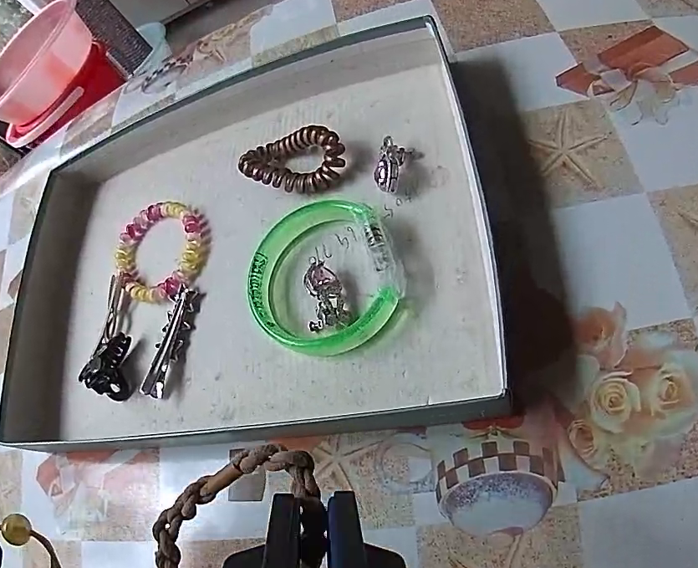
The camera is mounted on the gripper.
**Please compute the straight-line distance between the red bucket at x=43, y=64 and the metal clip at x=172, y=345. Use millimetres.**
About 1043 mm.

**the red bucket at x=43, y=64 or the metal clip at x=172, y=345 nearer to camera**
The metal clip.

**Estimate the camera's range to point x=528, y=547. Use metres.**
About 0.170 m.

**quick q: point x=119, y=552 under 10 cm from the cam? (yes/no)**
No.

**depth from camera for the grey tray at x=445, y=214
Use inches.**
About 9.4 in.

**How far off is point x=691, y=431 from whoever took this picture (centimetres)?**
About 16.4 cm.

